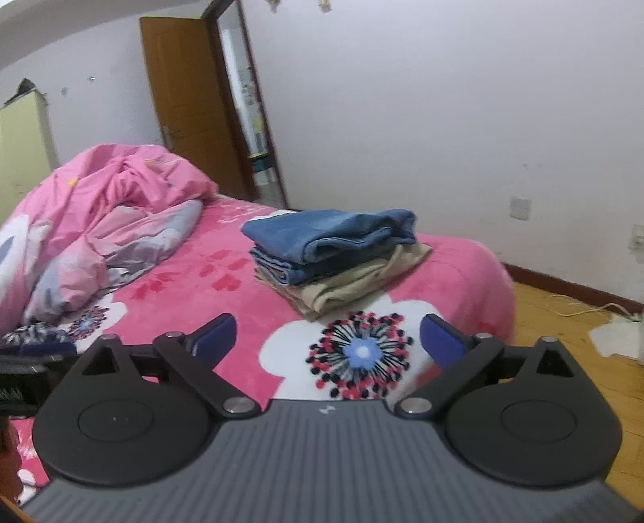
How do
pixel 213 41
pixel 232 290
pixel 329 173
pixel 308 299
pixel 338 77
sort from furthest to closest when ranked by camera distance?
1. pixel 213 41
2. pixel 329 173
3. pixel 338 77
4. pixel 232 290
5. pixel 308 299

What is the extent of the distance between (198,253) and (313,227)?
404mm

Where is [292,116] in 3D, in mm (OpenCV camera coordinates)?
(-207, -836, 1771)

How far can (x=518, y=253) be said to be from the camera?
105.6 centimetres

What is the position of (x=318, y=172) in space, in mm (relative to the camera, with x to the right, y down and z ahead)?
(-43, -469, 1817)

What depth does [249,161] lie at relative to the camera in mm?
2891

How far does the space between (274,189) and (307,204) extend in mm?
1133

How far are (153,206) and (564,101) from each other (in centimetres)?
145.1

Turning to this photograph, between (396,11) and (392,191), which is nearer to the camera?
(396,11)

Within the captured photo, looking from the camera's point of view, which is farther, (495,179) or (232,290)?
(495,179)

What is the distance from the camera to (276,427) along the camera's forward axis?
1.96 inches

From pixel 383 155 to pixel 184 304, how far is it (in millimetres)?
1163

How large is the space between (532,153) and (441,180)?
1.419 ft

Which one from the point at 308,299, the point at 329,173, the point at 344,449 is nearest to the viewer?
the point at 344,449

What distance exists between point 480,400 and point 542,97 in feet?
3.62

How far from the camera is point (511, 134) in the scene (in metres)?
0.88

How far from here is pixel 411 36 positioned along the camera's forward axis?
0.96m

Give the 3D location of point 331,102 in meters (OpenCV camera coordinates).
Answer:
(0.033, -0.773, 1.462)

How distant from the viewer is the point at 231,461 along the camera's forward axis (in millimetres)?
40

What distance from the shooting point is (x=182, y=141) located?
2.16 metres

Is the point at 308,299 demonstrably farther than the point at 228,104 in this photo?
No

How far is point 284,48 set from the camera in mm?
1528

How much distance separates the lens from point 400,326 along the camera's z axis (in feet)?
1.20
